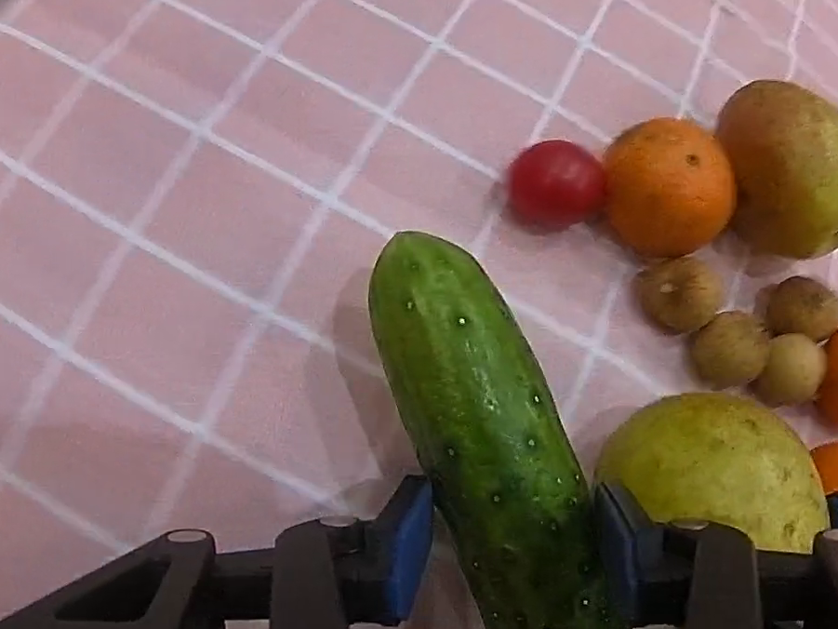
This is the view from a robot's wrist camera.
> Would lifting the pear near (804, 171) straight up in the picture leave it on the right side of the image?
yes
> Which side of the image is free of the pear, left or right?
left
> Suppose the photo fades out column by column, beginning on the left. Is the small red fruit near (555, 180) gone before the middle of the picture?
no
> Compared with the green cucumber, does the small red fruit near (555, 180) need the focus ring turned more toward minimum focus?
no
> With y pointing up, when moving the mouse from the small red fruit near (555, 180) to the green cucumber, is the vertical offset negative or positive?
negative
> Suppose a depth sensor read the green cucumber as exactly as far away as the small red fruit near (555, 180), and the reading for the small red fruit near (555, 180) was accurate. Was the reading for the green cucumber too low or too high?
too high
